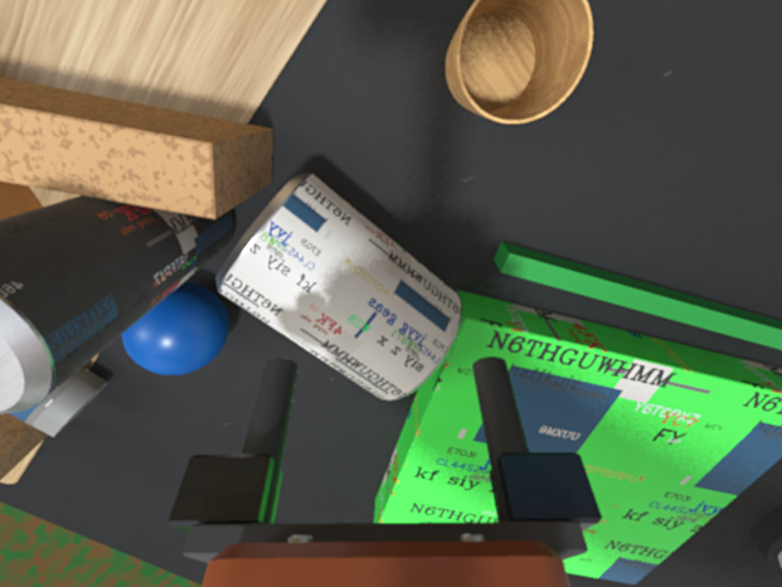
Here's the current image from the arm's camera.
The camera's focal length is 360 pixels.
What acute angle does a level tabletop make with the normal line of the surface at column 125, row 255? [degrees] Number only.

0

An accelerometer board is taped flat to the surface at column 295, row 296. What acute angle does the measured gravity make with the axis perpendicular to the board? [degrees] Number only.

3

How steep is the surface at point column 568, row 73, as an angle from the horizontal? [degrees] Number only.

89

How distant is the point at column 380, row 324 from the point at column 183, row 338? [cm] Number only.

11.5

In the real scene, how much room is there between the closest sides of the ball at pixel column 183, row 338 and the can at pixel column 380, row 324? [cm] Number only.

3.0

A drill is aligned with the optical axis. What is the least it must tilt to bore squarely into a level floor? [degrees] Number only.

29

